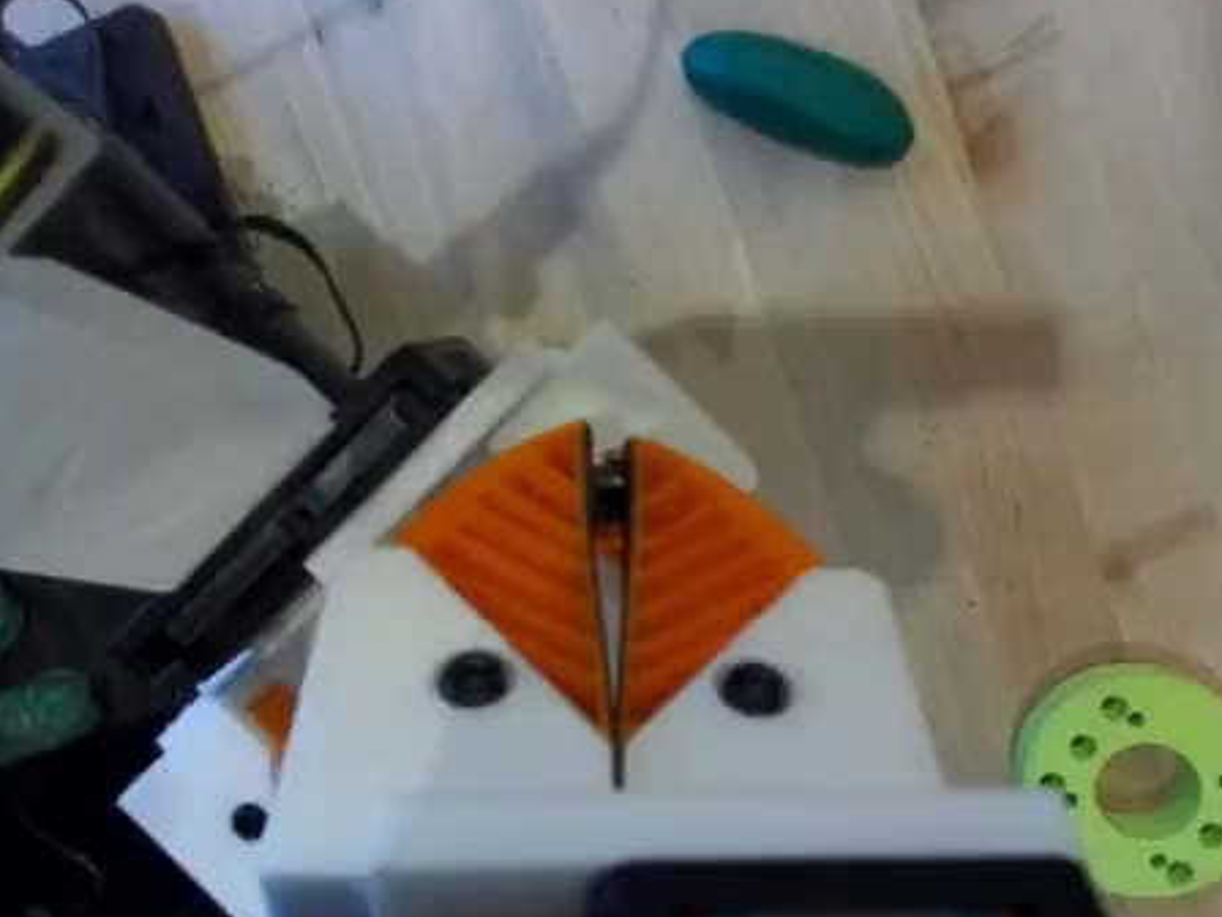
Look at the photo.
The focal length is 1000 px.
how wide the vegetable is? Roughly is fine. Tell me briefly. The width across the vegetable works out to 35 millimeters.
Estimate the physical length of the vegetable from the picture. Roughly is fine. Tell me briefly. The real-world length of the vegetable comes to approximately 91 millimeters.
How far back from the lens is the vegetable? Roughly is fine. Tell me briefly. Relative to the camera, the vegetable sits at a depth of 364 millimeters.
